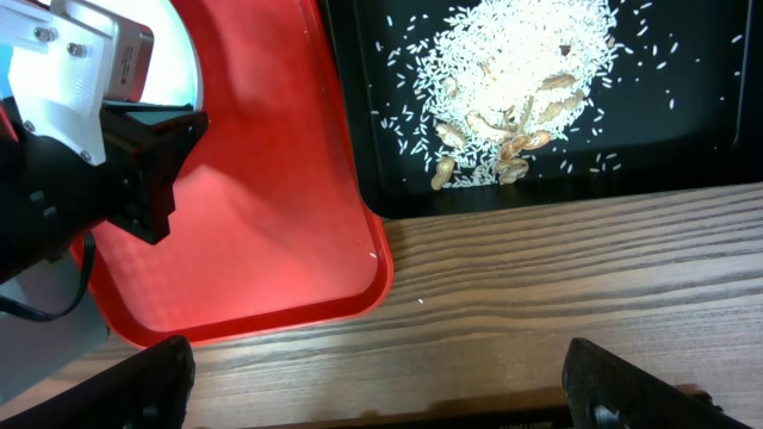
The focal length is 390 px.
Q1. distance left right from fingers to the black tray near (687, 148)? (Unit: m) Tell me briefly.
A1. Close to 0.212 m to the right.

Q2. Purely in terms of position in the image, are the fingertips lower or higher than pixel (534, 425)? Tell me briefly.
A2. The fingertips are higher in the image.

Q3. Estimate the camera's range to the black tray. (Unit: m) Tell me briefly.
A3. I'd say 0.264 m.

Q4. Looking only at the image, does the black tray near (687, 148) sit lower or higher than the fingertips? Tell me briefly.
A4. In the image, the black tray near (687, 148) appears higher than the fingertips.

